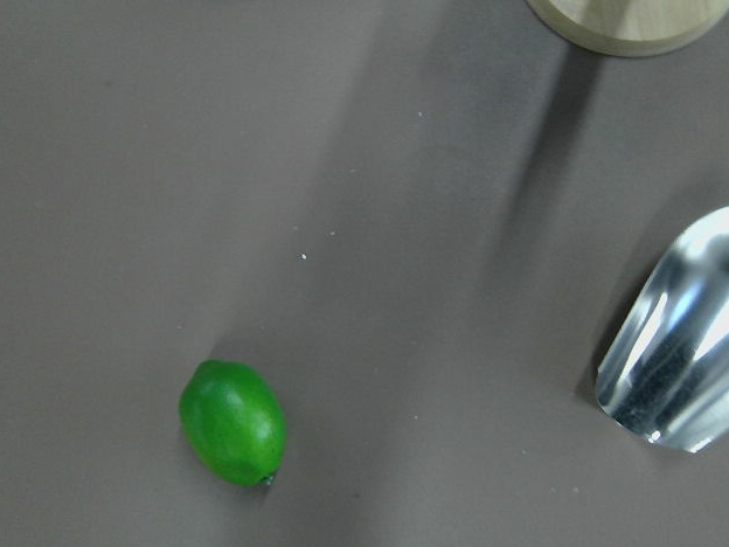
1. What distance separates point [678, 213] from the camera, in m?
0.336 m.
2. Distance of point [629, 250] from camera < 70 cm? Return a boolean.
True
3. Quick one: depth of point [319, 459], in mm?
329 mm.
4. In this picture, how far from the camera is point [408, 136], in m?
0.349 m.
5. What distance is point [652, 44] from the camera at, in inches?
13.5 in.
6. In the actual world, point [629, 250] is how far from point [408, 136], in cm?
15.5 cm.
